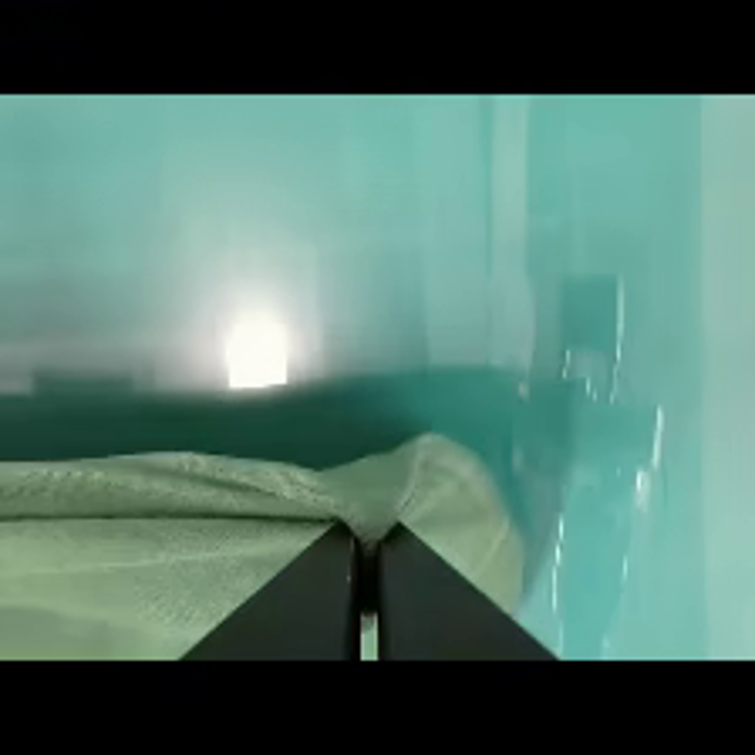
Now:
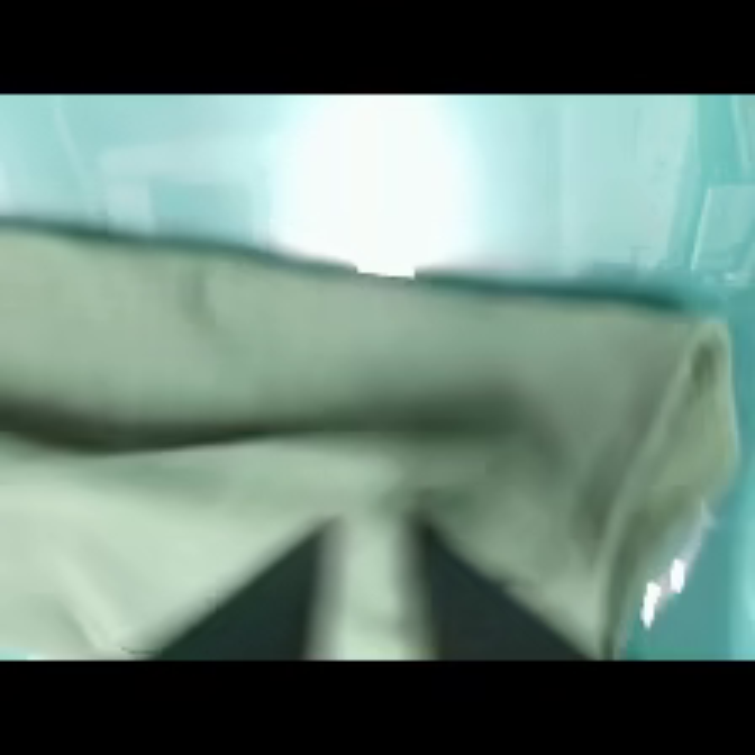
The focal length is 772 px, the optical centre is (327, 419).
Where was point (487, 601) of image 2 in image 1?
on the gripper
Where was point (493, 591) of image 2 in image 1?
on the gripper
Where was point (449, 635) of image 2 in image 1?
on the gripper
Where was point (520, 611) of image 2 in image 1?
on the gripper
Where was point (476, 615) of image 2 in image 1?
on the gripper
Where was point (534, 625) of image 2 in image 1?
on the gripper
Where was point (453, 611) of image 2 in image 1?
on the gripper
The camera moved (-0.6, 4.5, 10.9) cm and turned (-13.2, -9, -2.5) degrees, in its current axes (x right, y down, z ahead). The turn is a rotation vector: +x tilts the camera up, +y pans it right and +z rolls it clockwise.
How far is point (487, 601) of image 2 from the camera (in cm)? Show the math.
Same point in image 1: it moves with the camera, so can't triangulate
Depth by eye ≈ 12.2 cm
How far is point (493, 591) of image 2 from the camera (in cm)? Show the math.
Same point in image 1: it moves with the camera, so can't triangulate
Depth by eye ≈ 12.4 cm
